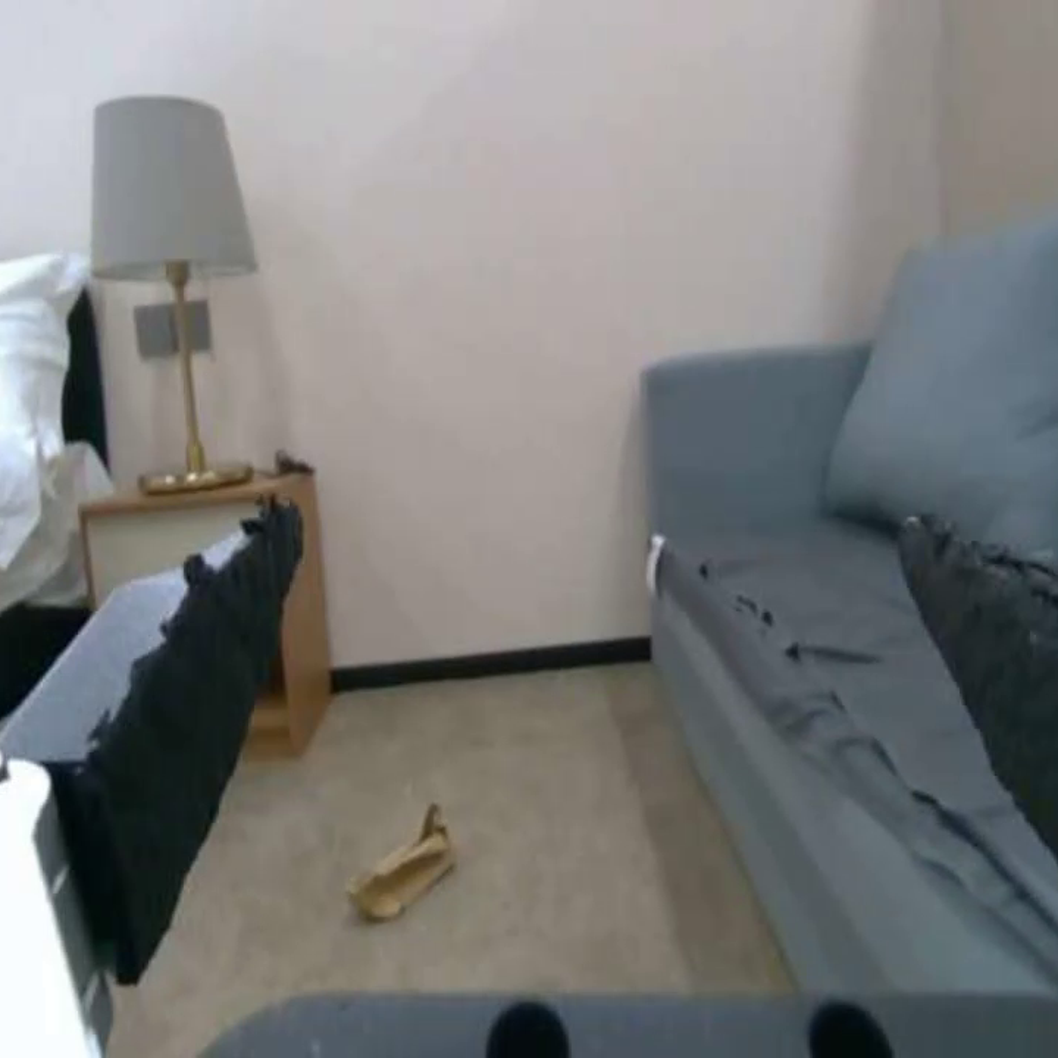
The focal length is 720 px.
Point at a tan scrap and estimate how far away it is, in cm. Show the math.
Position in the image: (404, 872)
Opposite edges: (391, 853), (429, 890)
Apparent size = √((429 − 391)² + (890 − 853)²) = 53 px
Physical size ≈ 7.5 cm
Distance = focal length × physical size / apparent size = 720 × 7.5 / 53 = 101.9 cm
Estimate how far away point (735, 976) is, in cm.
89.9
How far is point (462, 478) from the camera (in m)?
1.801
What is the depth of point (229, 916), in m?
1.069
